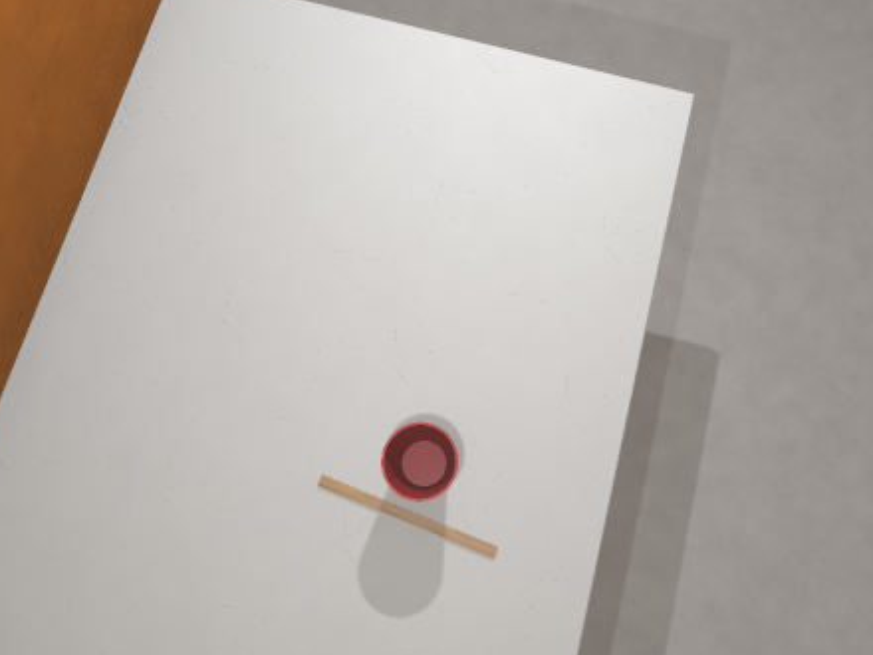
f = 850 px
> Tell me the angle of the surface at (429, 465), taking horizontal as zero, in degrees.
0
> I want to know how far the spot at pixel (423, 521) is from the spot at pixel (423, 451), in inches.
3
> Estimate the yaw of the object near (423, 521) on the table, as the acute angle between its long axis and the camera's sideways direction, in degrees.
22
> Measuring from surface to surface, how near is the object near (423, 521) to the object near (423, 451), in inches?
1
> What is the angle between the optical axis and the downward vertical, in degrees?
10
